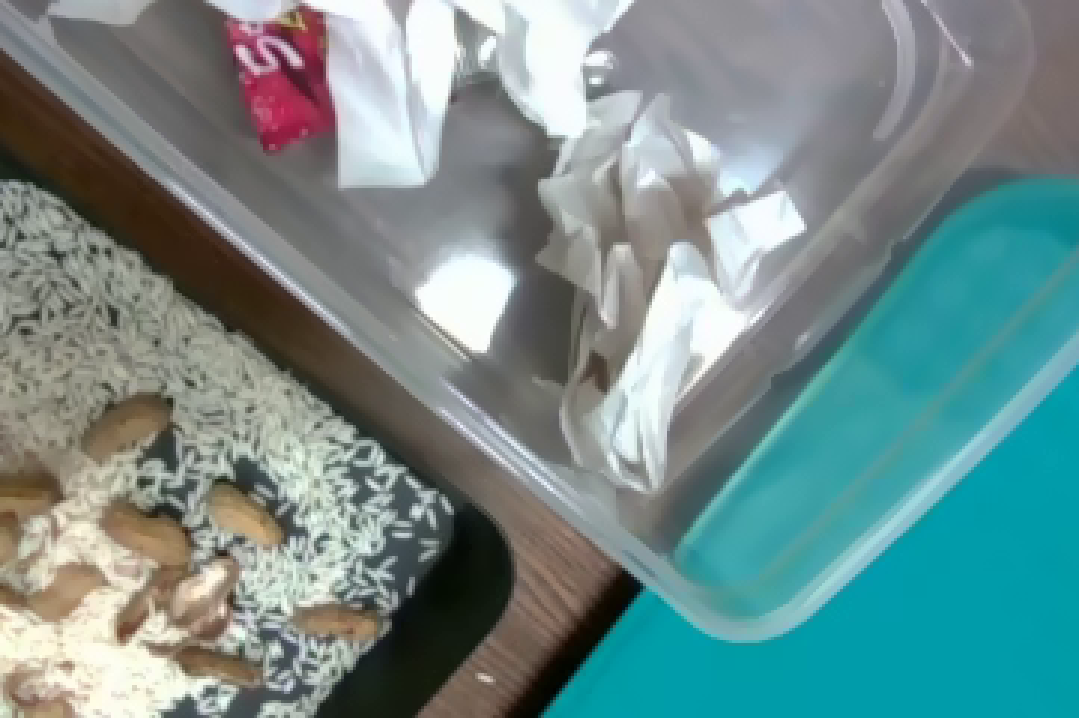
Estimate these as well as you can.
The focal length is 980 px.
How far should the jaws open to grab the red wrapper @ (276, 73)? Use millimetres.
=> 20 mm
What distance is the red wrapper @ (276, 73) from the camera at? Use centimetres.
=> 22.7 cm
